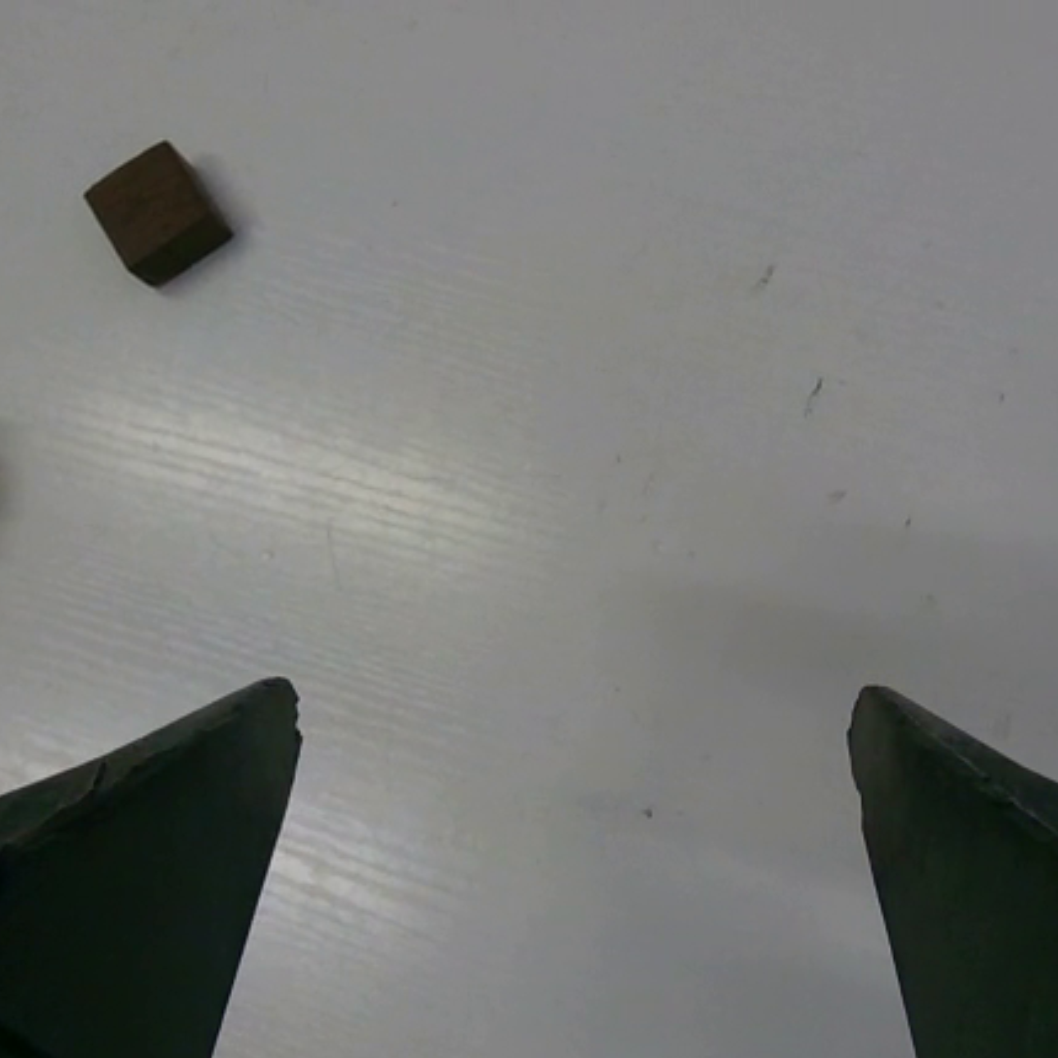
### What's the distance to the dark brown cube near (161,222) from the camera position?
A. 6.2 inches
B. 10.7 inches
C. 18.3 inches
B. 10.7 inches

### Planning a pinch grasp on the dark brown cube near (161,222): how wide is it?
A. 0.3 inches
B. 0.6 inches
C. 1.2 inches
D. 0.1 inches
C. 1.2 inches

